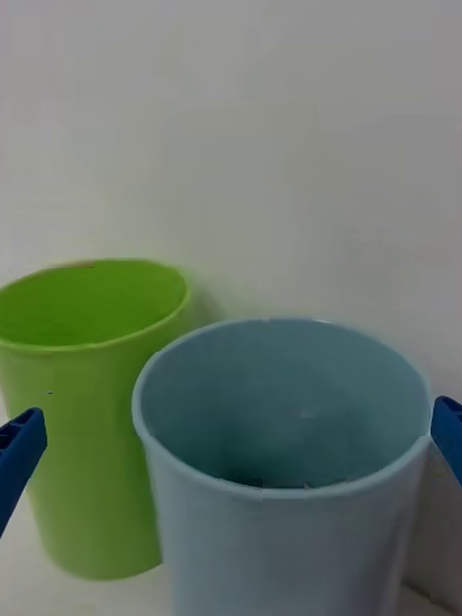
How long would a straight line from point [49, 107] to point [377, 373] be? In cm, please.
40.7 centimeters
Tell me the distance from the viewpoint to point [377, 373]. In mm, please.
329 millimeters
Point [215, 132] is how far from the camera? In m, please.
0.383 meters
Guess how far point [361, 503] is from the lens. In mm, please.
228 millimeters
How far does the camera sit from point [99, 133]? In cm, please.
47.0 centimeters
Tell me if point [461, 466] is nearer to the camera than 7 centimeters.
no
